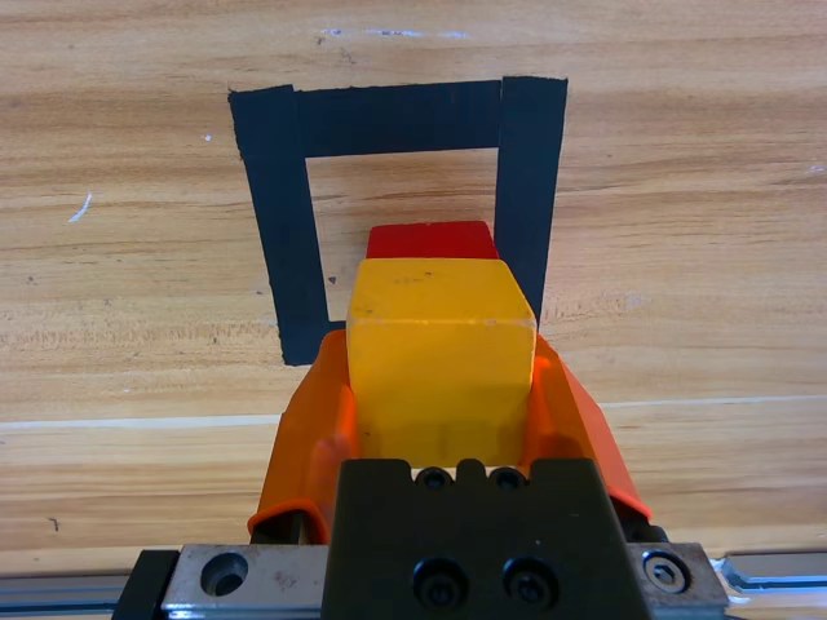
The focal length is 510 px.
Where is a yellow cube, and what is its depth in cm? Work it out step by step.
Pixel: (441, 328)
Opposite edges: (349, 362), (533, 362)
Apparent size = 533 − 349 = 184 px
Actual size ≈ 4.2 cm
Depth = focal length × actual size ÷ apparent size = 510 × 4.2 ÷ 184 = 11.6 cm
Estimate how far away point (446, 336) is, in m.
0.11
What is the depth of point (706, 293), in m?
0.19
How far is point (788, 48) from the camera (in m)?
0.15
